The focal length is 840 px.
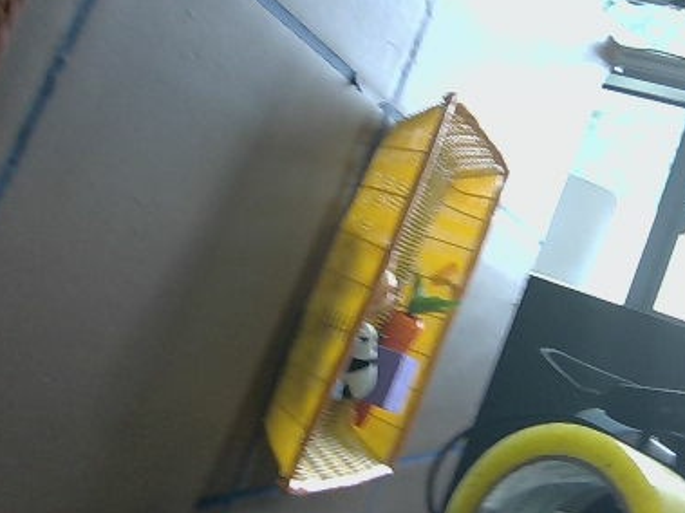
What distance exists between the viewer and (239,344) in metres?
0.701

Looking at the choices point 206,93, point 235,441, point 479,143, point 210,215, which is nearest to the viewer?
point 206,93

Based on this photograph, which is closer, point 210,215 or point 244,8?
point 244,8

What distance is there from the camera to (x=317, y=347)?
2.532 feet

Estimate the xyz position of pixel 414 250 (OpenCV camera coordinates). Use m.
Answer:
(0.081, -0.007, 0.945)

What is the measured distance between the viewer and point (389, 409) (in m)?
0.897

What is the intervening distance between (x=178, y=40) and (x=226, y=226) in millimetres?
156

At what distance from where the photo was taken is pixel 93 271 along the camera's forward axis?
1.735ft

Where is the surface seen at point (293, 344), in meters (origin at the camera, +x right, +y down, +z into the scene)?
(-0.043, 0.079, 0.777)

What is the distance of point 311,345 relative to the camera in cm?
77.5

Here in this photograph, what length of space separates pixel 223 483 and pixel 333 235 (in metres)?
0.234

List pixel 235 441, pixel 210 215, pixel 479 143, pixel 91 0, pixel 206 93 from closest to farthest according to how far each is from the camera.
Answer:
pixel 91 0, pixel 206 93, pixel 210 215, pixel 235 441, pixel 479 143

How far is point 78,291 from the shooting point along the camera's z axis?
1.720 ft

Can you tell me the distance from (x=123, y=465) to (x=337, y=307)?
0.234m

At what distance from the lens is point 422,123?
78.1 centimetres

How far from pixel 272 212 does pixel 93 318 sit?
181mm

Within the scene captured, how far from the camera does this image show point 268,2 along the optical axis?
58.7cm

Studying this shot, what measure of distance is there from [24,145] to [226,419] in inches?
13.34

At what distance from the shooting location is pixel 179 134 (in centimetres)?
55.4

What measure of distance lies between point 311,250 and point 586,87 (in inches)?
31.18

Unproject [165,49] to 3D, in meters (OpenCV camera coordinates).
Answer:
(-0.107, -0.126, 0.518)

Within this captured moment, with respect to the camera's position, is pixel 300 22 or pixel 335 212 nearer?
pixel 300 22
